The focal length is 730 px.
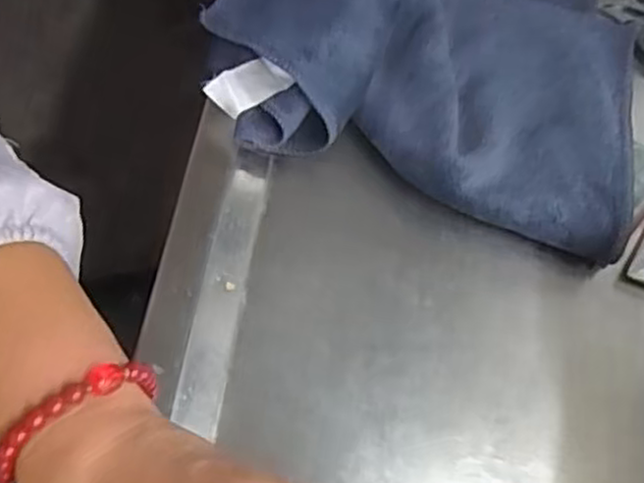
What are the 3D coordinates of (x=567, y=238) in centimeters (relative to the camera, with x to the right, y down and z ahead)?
(11.7, -0.4, 37.7)

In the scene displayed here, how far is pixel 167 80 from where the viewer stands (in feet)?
3.917

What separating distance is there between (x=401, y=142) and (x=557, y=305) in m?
0.109

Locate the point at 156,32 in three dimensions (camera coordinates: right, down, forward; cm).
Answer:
(-28.6, -36.2, 121.0)

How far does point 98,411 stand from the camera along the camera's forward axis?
262 mm

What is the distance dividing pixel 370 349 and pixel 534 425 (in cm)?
7.8

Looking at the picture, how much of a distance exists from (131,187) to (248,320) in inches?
33.07

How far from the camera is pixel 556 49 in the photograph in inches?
17.50

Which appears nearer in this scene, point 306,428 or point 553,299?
point 306,428

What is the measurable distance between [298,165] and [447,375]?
129mm

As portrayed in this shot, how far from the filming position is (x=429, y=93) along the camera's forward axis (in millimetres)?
396

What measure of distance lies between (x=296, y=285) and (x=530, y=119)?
16.3cm

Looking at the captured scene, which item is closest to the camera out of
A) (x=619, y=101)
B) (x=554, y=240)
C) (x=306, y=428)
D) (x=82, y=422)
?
(x=82, y=422)

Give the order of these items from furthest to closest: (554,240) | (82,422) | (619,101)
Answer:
(619,101) > (554,240) > (82,422)

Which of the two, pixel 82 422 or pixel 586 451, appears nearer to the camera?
pixel 82 422

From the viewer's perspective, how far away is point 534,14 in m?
0.457

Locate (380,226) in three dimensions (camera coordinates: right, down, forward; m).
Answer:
(0.029, -0.009, 0.382)

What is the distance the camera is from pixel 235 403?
13.67 inches

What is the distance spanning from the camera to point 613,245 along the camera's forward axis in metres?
0.382

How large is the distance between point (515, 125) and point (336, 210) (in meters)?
0.112

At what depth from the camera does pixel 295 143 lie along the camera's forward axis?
0.394m

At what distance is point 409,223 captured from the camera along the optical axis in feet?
1.260

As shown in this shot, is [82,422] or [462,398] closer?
[82,422]
